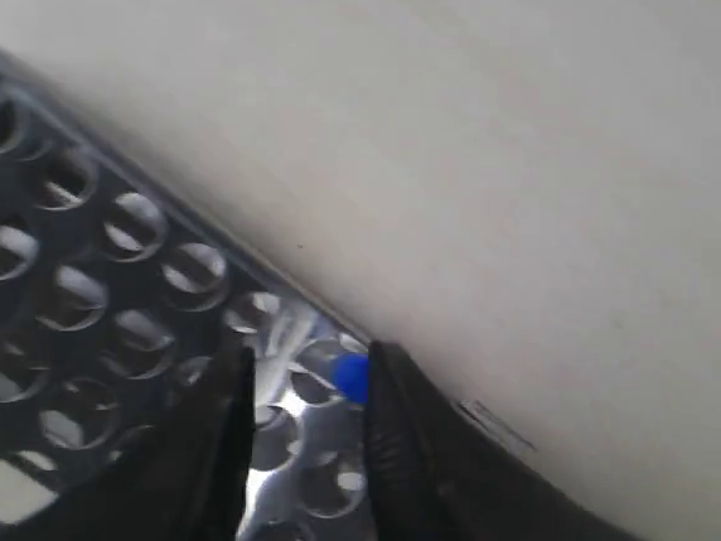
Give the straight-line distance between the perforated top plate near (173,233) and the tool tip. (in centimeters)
8.8 cm
